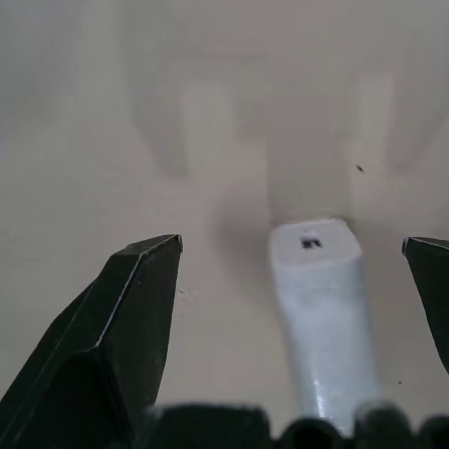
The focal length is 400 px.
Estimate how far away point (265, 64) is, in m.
0.123
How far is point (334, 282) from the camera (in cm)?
11.0
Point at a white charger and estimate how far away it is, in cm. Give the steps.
Location: (316, 255)
Endpoints: (287, 334), (369, 322)
Size in pixels = √((369 - 287)² + (334 - 322)²) = 83 px
Physical size ≈ 2.4 cm
Distance = focal length · physical size / size in pixels = 400 · 2.4 / 83 = 11.6 cm
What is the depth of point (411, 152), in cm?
13.1
